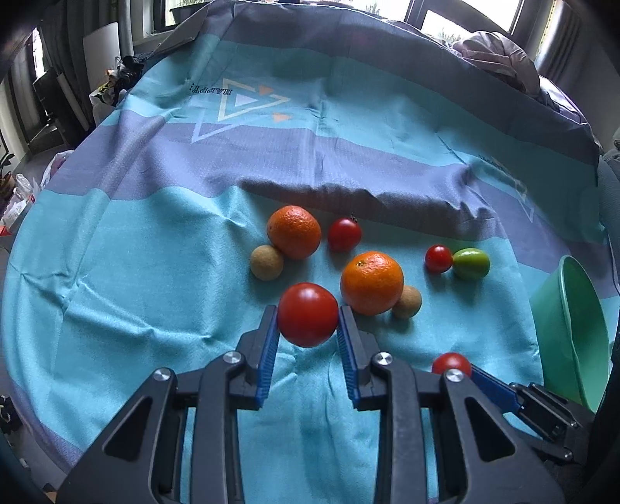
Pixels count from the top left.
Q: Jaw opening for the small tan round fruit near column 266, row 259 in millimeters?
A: 26 mm
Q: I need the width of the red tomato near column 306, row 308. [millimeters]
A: 29 mm
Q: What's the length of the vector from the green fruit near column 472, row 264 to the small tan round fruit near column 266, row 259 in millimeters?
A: 190 mm
